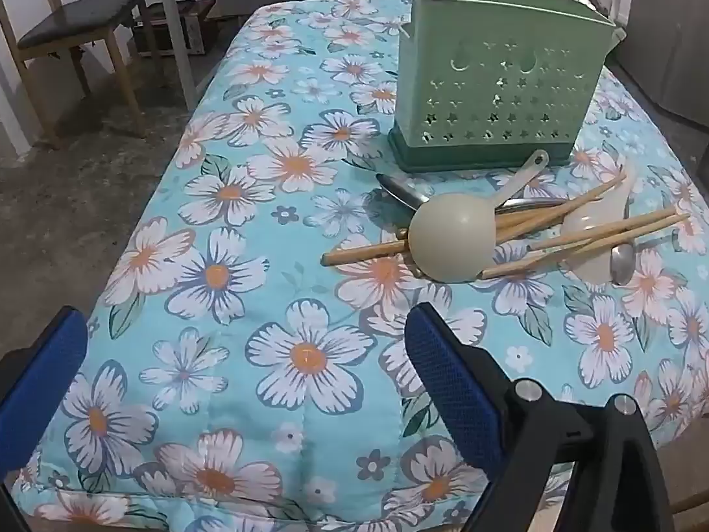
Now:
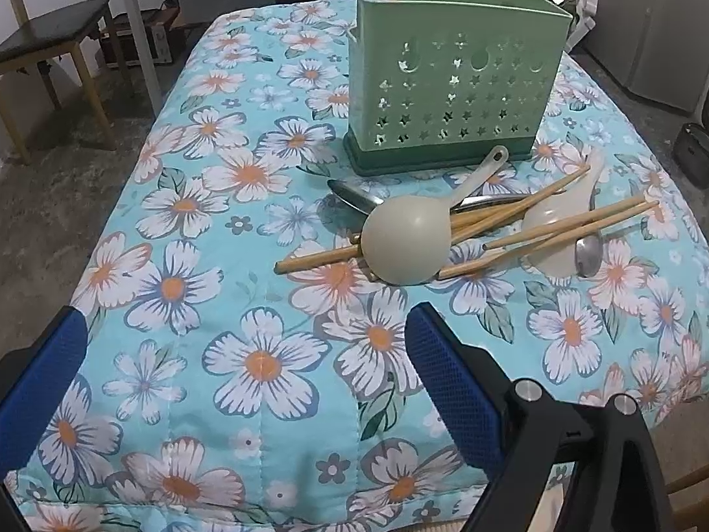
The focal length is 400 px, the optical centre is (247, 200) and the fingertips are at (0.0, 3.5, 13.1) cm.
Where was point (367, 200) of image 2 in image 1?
[413, 197]
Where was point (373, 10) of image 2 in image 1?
[427, 7]
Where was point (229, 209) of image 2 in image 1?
[275, 198]
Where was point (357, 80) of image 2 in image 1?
[408, 76]
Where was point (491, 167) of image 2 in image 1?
[532, 170]
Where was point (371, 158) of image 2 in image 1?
[417, 155]
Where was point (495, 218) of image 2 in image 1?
[537, 221]
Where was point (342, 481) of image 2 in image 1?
[381, 478]
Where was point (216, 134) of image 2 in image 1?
[261, 123]
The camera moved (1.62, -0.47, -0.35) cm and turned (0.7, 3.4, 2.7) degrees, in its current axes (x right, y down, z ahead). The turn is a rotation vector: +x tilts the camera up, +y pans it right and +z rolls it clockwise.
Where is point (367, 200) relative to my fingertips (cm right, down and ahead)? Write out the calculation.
Same point in image 1: (413, 197)
Lens distortion: too large to triangulate
Depth by eye: about 27.4 cm
Right of the camera: about 8.5 cm
Down from the camera: about 0.0 cm
From the fingertips = (right, down, depth) - fingertips = (8.5, 0.0, 27.4) - (0.0, 3.5, 13.1) = (8.5, -3.5, 14.3) cm
Would closing now pinch that exact spot? no
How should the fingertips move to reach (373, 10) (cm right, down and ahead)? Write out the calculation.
Same point in image 1: (427, 7)
Lens distortion: too large to triangulate
Depth by eye: about 21.9 cm
Right of the camera: about 7.9 cm
Down from the camera: about -11.8 cm
From the fingertips = (right, down, depth) - fingertips = (7.9, -11.8, 21.9) - (0.0, 3.5, 13.1) = (7.9, -15.3, 8.8) cm
Would closing now pinch that exact spot? no
